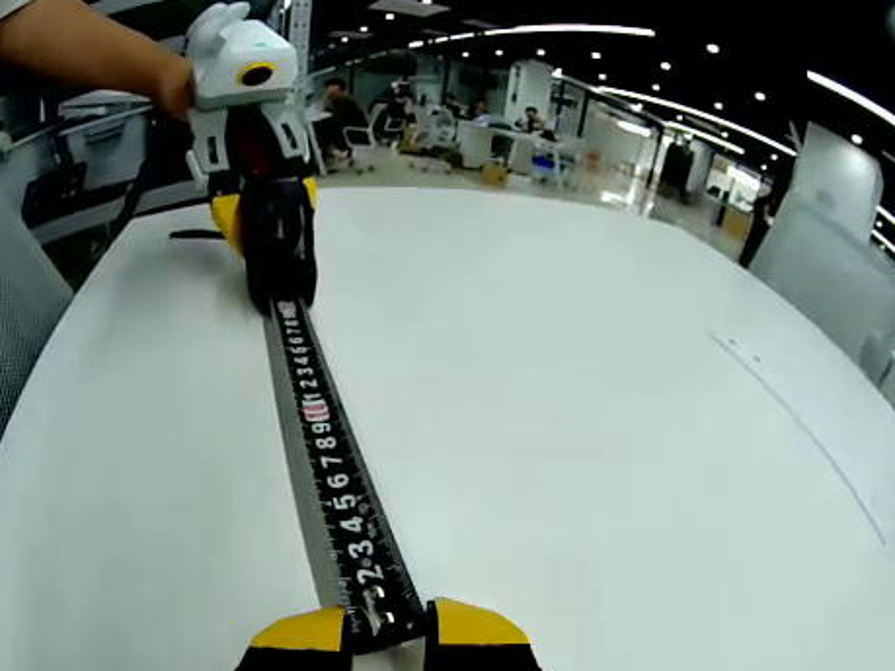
the tape measure @ (361, 576) est. width ... 30 mm
the tape measure @ (361, 576) distance to camera ... 123 mm
